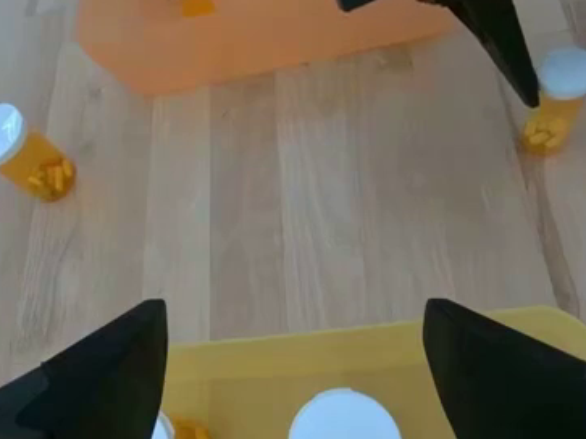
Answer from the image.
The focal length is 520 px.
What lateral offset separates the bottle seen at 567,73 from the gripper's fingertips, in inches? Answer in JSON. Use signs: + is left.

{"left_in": -5.4}

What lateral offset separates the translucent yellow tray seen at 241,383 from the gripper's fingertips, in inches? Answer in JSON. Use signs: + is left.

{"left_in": 0.6}

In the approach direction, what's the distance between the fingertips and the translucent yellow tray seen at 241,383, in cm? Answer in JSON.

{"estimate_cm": 14.9}

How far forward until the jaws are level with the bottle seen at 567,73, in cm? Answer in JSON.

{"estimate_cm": 15.7}

